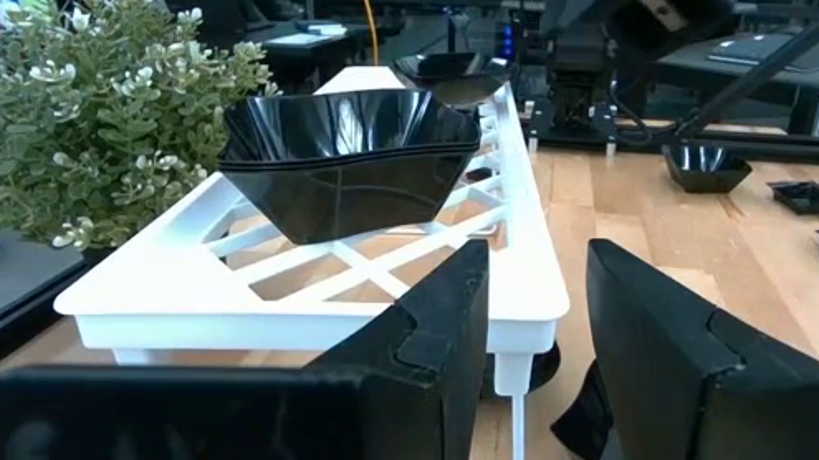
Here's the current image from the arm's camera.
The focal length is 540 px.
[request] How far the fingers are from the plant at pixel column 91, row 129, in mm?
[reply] ~268 mm
